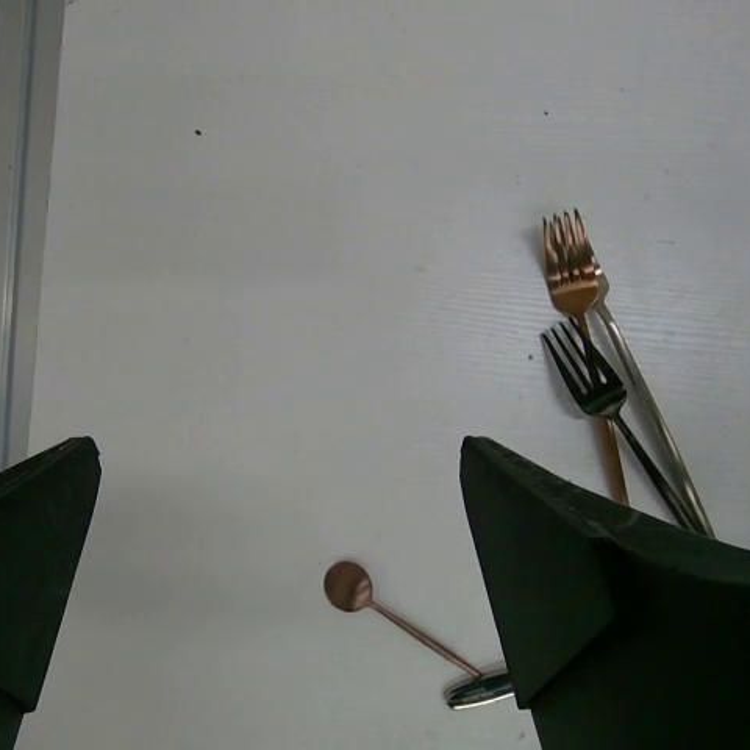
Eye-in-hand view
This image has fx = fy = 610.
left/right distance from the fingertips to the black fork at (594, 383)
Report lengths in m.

0.181 m to the right

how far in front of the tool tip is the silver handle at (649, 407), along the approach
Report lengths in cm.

13.7 cm

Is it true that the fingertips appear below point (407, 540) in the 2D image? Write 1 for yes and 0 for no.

0

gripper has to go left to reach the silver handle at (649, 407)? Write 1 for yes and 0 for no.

0

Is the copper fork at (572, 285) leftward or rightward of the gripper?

right

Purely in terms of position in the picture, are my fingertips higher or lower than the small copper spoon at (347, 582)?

higher

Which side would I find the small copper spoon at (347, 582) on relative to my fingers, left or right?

right

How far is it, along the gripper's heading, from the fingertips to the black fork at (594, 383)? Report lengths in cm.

14.3 cm

